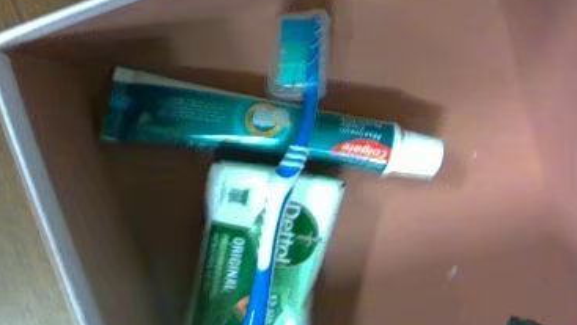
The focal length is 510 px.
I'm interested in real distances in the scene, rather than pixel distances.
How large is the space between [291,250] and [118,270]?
71 mm

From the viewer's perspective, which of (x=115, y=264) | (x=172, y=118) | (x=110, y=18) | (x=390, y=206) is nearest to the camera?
(x=110, y=18)

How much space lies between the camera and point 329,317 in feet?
0.83

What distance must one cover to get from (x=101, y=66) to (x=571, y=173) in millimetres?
208

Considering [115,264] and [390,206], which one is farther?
[390,206]

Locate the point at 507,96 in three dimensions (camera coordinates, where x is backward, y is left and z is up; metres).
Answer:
(-0.250, -0.099, 0.030)

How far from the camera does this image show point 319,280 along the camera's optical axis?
0.25 meters

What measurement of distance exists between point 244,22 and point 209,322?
13.3cm

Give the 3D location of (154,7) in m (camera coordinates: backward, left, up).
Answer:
(-0.160, 0.043, 0.050)

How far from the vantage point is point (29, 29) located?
0.436 feet

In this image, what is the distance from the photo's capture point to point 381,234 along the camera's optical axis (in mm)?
251

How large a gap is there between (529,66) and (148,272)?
0.19 metres

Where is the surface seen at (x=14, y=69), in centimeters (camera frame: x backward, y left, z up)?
(-14.2, 8.1, 2.8)

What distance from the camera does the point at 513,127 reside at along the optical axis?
25.2cm

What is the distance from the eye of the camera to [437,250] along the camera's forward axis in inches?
10.03

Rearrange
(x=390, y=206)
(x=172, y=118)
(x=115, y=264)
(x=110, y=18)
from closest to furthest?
(x=110, y=18), (x=115, y=264), (x=172, y=118), (x=390, y=206)

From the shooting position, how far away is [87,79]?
220mm

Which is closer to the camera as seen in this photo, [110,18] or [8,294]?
[110,18]

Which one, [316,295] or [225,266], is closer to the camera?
[225,266]

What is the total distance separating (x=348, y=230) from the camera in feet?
0.81

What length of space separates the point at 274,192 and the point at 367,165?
0.140ft

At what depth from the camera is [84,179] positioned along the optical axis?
0.18 metres
